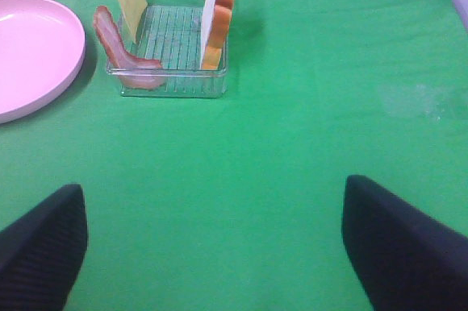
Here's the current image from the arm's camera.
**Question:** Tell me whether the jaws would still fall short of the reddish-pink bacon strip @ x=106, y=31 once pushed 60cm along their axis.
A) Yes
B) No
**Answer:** B

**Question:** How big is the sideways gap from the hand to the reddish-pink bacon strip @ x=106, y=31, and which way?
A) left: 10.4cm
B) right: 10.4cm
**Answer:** A

